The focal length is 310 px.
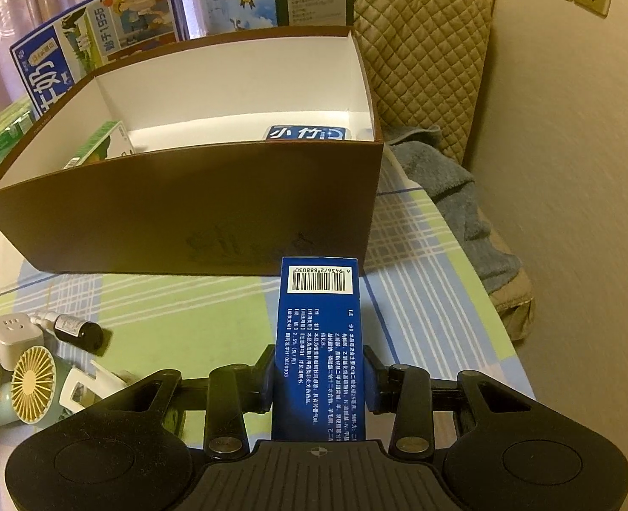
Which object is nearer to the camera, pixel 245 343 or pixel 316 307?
pixel 316 307

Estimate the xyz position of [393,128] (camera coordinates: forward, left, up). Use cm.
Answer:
(65.3, -17.4, 28.4)

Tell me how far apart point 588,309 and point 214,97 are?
0.815 metres

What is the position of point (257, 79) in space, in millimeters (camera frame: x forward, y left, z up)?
(338, 68, 213)

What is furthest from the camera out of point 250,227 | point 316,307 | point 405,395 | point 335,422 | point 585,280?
point 585,280

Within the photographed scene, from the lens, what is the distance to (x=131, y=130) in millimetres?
388

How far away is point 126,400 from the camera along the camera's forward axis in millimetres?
68

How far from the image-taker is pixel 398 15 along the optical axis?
1.561ft

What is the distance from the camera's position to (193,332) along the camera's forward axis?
21.6cm

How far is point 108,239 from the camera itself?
206 mm

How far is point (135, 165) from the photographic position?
0.495 feet

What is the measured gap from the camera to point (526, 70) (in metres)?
0.516

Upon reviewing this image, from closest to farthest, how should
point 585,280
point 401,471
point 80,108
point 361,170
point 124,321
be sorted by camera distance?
point 401,471, point 361,170, point 124,321, point 80,108, point 585,280

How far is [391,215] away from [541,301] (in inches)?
26.05

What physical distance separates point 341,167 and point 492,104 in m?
0.768

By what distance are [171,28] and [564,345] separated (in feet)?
3.346

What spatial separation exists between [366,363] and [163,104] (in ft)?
1.348

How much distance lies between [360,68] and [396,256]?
159 millimetres

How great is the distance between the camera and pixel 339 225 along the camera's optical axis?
19.0 centimetres

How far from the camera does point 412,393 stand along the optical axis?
2.99 inches

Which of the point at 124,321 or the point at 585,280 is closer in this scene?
the point at 124,321

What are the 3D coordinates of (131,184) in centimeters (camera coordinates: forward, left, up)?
(16.2, 10.6, 4.3)

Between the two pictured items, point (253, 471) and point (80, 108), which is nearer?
point (253, 471)
